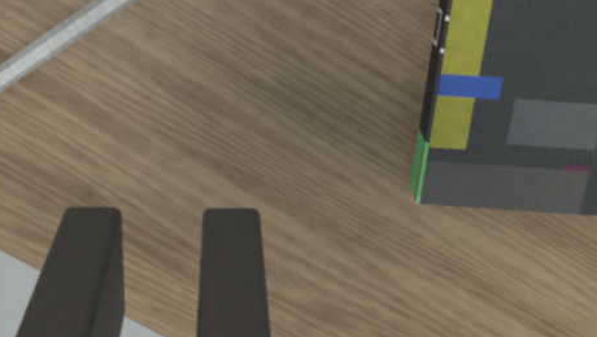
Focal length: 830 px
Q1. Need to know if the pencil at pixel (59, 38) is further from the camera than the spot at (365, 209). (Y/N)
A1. N.

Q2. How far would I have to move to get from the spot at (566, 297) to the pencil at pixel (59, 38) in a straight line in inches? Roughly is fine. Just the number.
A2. 8

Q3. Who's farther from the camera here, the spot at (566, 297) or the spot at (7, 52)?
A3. spot at (566, 297)

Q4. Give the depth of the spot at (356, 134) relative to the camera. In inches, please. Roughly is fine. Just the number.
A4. 11

